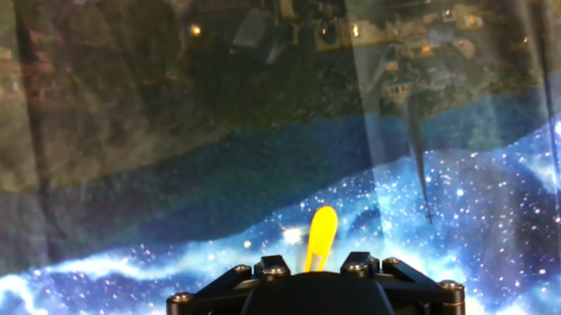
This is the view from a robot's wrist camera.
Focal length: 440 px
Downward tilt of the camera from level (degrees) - 89°
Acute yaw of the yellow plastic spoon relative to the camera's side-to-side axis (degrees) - 81°
